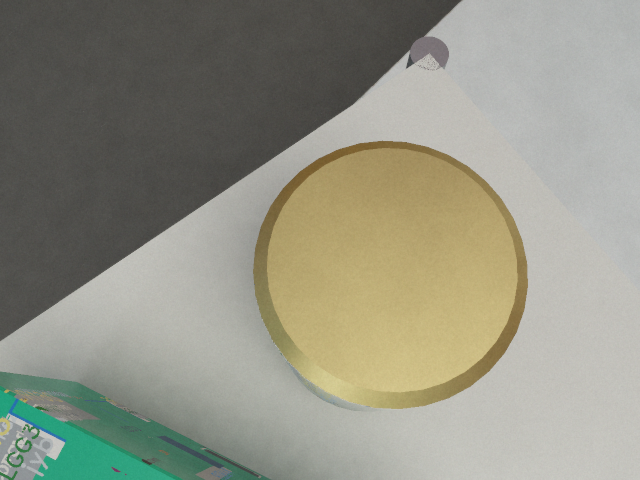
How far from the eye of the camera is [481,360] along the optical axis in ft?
0.522

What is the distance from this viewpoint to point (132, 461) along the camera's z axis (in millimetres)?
172

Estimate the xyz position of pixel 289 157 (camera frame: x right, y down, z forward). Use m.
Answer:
(-0.014, -0.038, 0.292)

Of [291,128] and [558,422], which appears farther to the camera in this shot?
[291,128]

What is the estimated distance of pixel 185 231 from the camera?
28.3 centimetres

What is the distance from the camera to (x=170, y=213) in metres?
1.479

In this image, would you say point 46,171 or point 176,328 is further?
point 46,171

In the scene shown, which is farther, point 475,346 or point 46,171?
point 46,171

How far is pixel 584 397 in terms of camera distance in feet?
0.864

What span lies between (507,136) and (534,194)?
46.2 cm

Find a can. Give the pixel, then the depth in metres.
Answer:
(389,276), 0.165 metres

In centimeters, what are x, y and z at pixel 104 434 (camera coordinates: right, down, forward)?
(-6.2, 5.6, 18.1)

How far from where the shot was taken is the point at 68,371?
0.873ft

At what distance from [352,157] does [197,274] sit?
12.7 centimetres

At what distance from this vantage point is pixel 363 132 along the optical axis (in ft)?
0.970

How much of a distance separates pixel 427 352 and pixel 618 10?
0.762 meters

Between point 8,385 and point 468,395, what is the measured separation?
0.571ft

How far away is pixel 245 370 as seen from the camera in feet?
0.873
